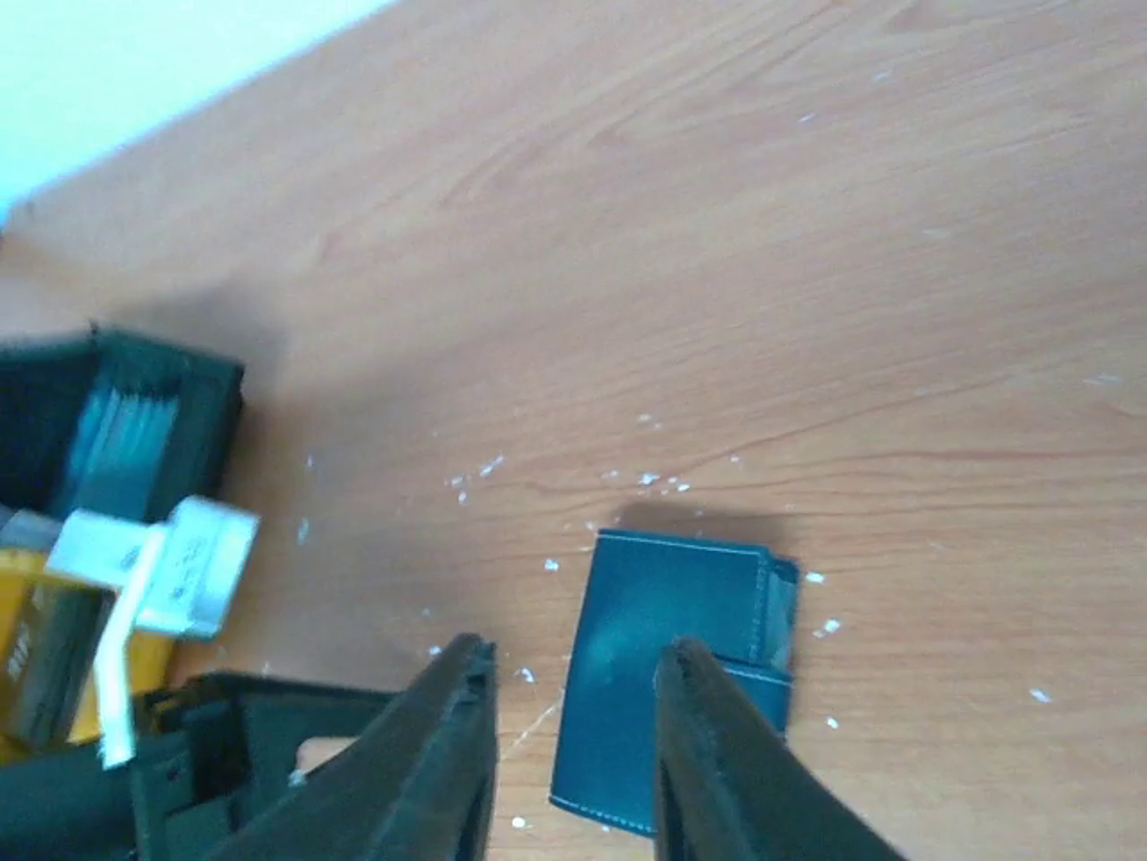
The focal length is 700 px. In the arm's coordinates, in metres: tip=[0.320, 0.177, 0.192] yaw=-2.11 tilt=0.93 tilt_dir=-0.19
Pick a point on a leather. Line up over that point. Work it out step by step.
Leather: pixel (658, 591)
Spot straight below the gripper: (794, 682)
Offset right in the image ≈ -0.044 m
Offset up in the image ≈ 0.033 m
Image right, in the arm's axes = (cos(yaw), sin(yaw)) = (cos(-2.11), sin(-2.11)) = (-0.513, -0.858)
Image up, in the arm's axes = (-sin(yaw), cos(yaw)) = (0.858, -0.513)
Move = offset right * image right + offset up * image up = -0.044 * (-0.513, -0.858) + 0.033 * (0.858, -0.513) = (0.051, 0.021) m
New position = tip + move = (0.320, 0.177) + (0.051, 0.021) = (0.371, 0.198) m
Length of the move = sqrt(0.051^2 + 0.021^2) = 0.055 m
Lined up before the move (within 0.02 m)? 0.055 >= 0.02, so no
